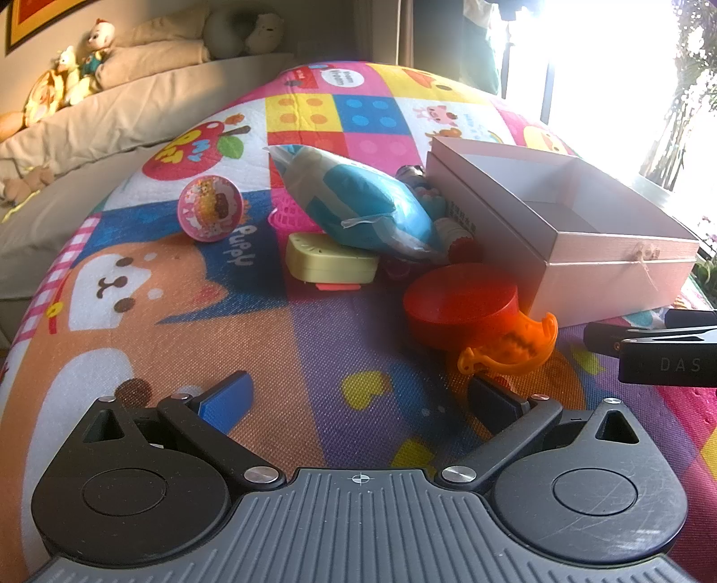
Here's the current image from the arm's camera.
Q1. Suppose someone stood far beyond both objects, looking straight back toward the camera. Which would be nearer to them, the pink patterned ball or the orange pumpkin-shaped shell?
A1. the pink patterned ball

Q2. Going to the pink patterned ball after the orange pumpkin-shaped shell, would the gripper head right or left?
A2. left

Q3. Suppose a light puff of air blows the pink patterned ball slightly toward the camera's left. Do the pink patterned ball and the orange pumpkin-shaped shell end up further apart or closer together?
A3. further apart

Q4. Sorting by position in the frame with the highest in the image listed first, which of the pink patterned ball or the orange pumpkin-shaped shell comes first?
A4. the pink patterned ball

